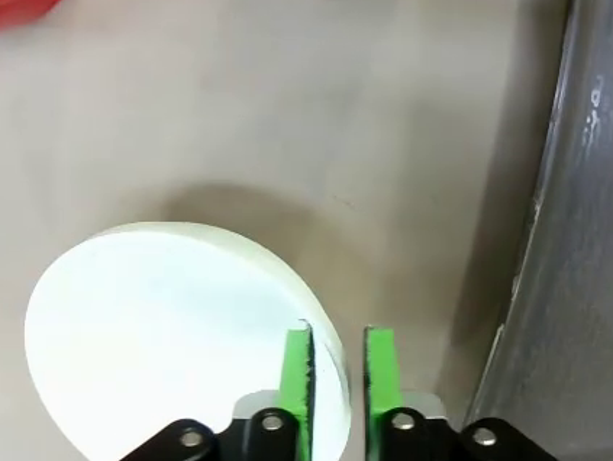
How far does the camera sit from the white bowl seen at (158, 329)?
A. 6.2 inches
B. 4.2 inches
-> A. 6.2 inches
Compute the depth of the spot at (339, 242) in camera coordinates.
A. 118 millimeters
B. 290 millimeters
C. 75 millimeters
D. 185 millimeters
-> D. 185 millimeters
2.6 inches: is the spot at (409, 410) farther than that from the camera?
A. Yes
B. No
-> A. Yes
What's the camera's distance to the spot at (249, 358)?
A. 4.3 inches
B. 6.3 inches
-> B. 6.3 inches
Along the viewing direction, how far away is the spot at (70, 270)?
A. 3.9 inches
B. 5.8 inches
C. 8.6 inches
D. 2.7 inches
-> B. 5.8 inches
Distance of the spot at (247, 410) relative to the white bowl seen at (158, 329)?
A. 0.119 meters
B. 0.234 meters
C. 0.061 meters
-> C. 0.061 meters
